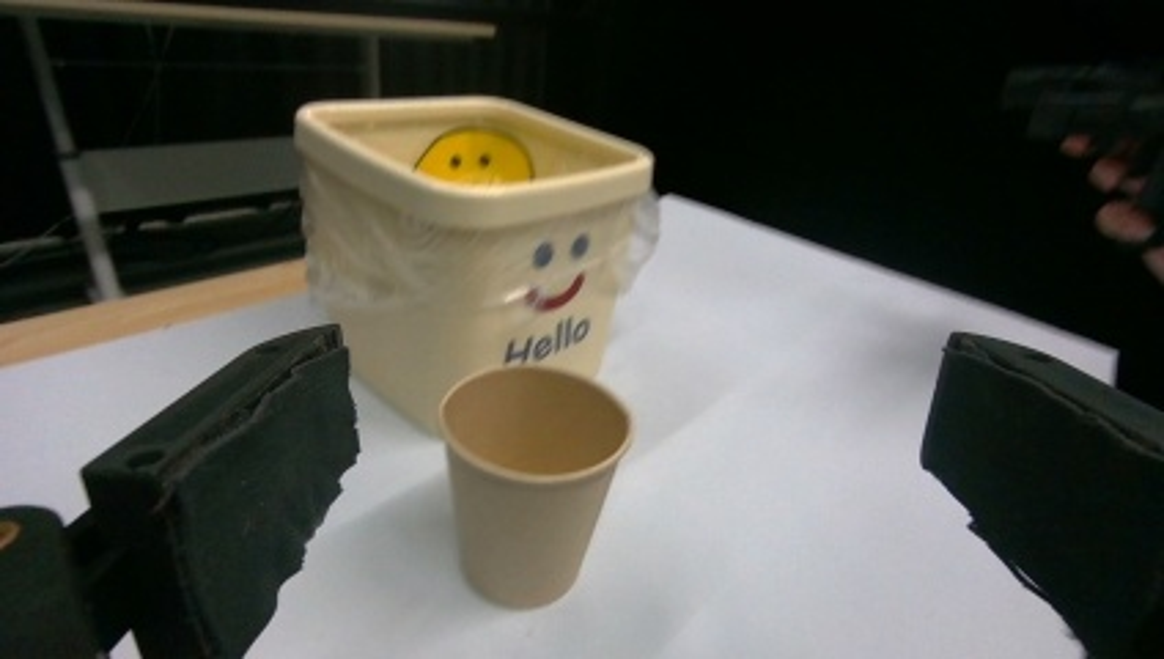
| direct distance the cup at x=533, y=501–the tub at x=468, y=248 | 0.120 m. |
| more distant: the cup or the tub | The tub. |
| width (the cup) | 0.058 m. |
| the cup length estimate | 0.101 m. |
